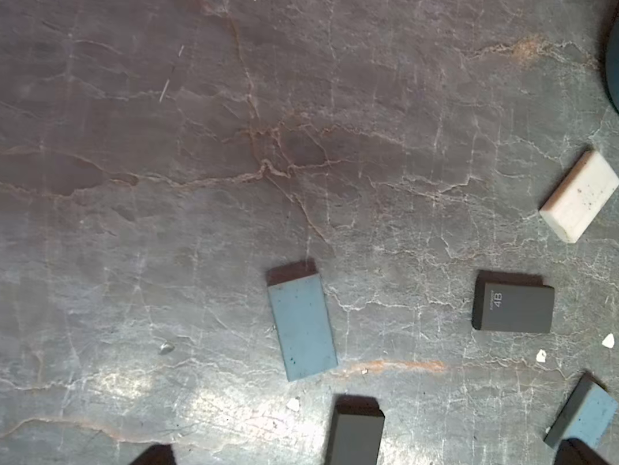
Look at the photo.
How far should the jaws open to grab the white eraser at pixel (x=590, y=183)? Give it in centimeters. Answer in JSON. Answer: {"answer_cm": 2.7}
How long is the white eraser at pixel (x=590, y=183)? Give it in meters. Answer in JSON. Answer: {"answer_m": 0.047}
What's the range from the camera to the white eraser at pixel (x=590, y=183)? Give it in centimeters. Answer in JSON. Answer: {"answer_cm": 21.7}
